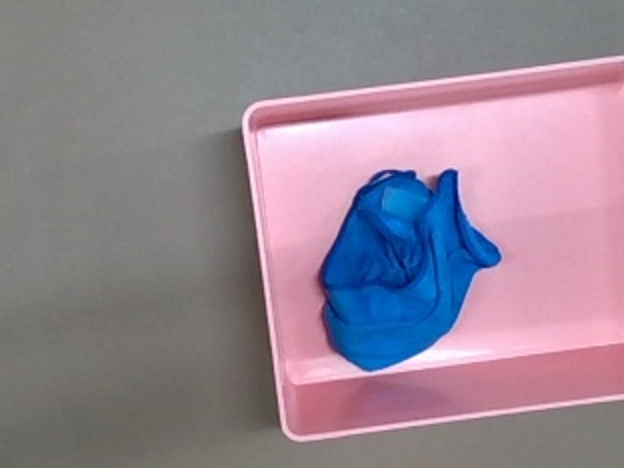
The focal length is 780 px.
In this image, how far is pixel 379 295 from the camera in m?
0.622

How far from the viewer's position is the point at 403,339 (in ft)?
2.065

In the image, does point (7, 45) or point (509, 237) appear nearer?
point (7, 45)

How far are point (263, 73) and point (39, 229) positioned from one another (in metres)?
0.221

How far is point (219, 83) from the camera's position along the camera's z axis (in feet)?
2.024

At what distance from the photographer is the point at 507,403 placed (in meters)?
0.580

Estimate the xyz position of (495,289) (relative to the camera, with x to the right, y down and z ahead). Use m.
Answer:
(0.149, 0.046, 0.654)

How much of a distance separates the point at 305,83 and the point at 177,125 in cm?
10.7

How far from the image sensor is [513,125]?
0.640 m

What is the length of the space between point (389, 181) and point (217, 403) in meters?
0.232

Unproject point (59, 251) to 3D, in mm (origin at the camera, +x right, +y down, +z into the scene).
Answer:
(-208, 14, 618)

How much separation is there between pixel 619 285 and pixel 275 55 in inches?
13.38

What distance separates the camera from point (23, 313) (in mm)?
620

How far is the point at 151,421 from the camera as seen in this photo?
0.641 meters

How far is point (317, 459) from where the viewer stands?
0.658m

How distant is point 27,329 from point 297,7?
0.341 m

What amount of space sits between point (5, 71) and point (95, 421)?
0.974 feet

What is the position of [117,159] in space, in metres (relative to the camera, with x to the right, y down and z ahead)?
(-0.158, -0.060, 0.615)

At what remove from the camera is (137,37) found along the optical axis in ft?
1.991

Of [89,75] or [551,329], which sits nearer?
[89,75]

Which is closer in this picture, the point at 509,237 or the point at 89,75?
the point at 89,75
